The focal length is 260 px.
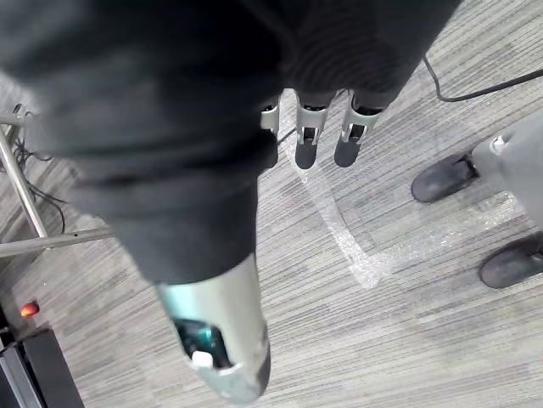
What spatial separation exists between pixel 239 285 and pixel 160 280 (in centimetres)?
2.1

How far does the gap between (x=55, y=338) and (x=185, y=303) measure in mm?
1491

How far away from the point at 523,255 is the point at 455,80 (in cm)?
36.3

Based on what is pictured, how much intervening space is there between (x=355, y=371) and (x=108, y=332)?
0.908 m

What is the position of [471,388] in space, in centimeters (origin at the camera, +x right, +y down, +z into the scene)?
(45.3, 38.3, 55.5)

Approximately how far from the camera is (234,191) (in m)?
0.061

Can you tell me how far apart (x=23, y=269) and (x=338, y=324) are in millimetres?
1425

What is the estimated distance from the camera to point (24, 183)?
2.502 ft

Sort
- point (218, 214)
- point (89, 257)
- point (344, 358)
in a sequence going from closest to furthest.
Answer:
point (218, 214)
point (344, 358)
point (89, 257)

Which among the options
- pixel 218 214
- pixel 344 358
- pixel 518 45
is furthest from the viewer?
pixel 344 358

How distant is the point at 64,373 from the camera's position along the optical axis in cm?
109.1

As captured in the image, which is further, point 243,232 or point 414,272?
point 414,272

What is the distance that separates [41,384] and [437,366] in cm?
139.0

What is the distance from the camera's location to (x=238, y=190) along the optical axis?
0.204 feet

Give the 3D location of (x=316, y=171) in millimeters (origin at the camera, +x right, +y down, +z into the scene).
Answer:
(131, -107, 645)

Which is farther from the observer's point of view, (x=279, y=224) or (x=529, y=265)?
(x=279, y=224)

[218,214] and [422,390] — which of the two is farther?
[422,390]

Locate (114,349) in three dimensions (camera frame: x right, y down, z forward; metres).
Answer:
(-0.575, 0.522, 0.991)

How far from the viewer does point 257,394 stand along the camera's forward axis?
9.0 cm

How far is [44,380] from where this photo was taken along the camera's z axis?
1.024m

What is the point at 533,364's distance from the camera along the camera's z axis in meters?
0.508

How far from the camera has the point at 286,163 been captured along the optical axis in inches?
26.42

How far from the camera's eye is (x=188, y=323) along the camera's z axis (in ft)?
0.233
